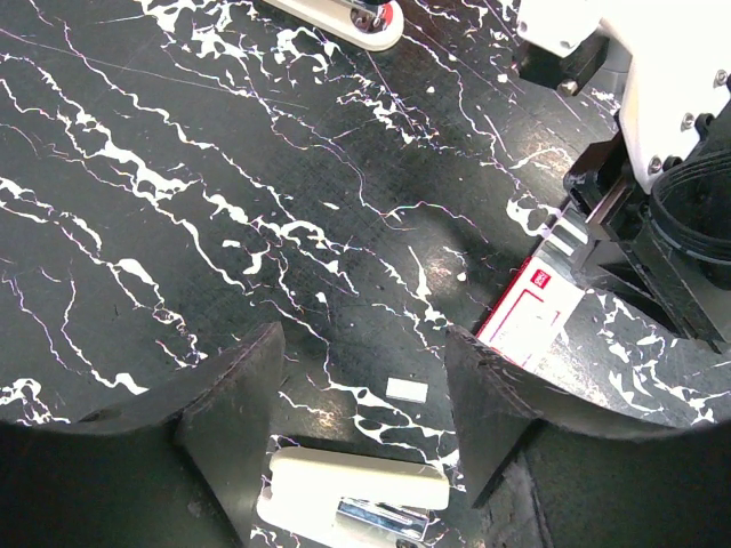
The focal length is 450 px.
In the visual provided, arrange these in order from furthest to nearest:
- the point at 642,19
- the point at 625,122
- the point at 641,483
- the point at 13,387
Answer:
1. the point at 13,387
2. the point at 625,122
3. the point at 642,19
4. the point at 641,483

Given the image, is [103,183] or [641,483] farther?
[103,183]

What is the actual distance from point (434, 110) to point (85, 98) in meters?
0.234

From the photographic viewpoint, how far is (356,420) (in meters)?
0.279

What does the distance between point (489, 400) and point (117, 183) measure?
0.941ft

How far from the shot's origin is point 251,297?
28.5cm

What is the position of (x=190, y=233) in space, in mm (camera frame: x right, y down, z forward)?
(-115, -29, 288)

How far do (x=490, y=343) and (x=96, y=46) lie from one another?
1.072 ft

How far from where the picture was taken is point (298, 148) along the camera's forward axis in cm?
29.3

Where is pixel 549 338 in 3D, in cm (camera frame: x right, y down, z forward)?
(11.2, 3.7, 27.1)

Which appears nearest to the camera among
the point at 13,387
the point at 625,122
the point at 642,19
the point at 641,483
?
the point at 641,483

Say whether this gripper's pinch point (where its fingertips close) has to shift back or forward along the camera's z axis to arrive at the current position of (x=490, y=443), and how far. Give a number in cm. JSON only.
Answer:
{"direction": "back", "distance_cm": 5.2}

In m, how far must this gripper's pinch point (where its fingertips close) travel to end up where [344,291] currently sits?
0.137

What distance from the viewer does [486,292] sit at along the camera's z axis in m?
0.285

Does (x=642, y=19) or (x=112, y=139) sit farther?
(x=112, y=139)

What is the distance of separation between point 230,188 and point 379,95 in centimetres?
11.7

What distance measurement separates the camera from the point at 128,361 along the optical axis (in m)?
0.282

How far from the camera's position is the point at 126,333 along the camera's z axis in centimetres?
28.4

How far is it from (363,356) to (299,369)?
0.041 meters

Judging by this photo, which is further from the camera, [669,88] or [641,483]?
[669,88]

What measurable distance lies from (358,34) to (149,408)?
0.282 metres

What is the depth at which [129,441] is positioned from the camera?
5.6cm

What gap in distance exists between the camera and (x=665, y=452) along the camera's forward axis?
0.144ft

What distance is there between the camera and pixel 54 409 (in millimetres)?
280

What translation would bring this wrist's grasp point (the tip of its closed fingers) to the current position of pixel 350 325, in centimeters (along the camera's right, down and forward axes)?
(-0.9, 1.1, 13.4)

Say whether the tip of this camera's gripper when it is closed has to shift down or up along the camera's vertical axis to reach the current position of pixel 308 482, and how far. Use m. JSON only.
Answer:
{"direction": "down", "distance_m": 0.095}

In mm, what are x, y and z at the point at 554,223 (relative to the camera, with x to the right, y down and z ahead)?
(122, -36, 288)
